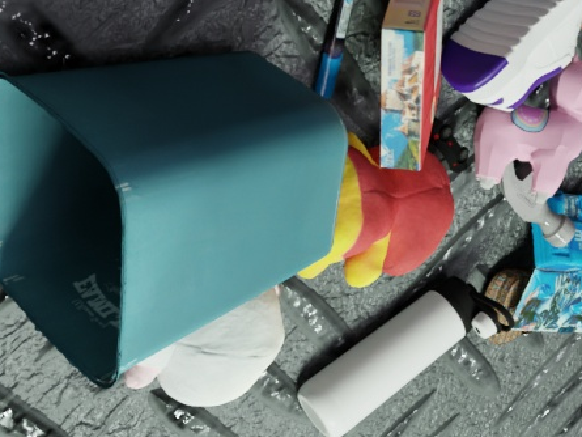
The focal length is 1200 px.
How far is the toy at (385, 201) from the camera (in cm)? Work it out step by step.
Edge pixels: (355, 134), (302, 278)
Physical span ≈ 14.2 cm
Span in the image = √((355 - 302)² + (278 - 134)²) = 153 px
Distance = focal length · physical span / span in the image = 1200 · 14.2 / 153 = 111.4 cm
